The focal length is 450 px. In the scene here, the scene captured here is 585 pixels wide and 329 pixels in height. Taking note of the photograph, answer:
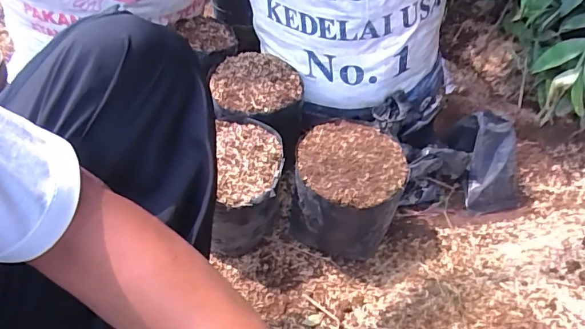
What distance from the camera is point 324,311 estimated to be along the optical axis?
669 millimetres

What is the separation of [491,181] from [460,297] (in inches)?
10.34

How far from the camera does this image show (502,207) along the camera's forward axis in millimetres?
818

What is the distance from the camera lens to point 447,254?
2.355 ft

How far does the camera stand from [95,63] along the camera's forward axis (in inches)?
14.18

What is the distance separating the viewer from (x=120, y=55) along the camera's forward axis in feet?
1.170

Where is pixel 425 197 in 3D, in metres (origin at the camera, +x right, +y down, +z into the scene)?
(0.239, 0.059, 0.809)

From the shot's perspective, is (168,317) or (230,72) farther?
(230,72)

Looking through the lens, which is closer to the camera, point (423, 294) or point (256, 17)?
point (423, 294)

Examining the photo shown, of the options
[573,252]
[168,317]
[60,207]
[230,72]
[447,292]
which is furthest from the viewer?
[230,72]

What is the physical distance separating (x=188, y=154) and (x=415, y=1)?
1.718 ft

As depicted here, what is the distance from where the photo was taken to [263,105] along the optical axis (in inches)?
29.56

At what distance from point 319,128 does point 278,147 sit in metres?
0.073

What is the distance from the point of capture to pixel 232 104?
2.466 ft

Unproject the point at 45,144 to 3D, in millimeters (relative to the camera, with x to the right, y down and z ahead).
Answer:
(-164, -13, 300)

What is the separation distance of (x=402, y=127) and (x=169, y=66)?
484 mm

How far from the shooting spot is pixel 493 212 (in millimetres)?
813

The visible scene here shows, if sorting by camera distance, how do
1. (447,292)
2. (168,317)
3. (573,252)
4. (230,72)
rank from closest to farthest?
1. (168,317)
2. (447,292)
3. (573,252)
4. (230,72)

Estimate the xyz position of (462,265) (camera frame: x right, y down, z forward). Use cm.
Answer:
(25.7, 15.2, 67.9)

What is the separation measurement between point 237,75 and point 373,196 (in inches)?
13.15

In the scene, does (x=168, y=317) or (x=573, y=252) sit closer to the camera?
(x=168, y=317)

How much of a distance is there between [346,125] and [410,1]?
234mm

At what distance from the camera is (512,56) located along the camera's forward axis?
3.196 ft
